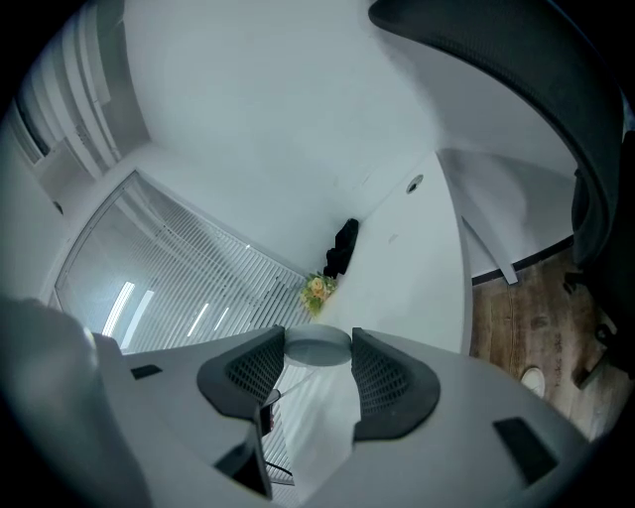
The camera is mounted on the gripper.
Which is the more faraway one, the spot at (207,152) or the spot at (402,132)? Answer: The spot at (207,152)
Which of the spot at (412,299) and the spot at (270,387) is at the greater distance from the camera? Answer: The spot at (412,299)
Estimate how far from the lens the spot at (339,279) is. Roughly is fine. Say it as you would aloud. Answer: Fifty-six centimetres
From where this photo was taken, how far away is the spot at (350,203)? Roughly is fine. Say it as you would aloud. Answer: Sixty-two centimetres
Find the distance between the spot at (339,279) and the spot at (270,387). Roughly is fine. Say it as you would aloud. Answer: Forty-nine centimetres
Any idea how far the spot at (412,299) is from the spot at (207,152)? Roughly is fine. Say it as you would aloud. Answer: One hundred thirteen centimetres
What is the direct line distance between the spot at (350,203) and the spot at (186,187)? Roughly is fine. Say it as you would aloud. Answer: Ninety-five centimetres
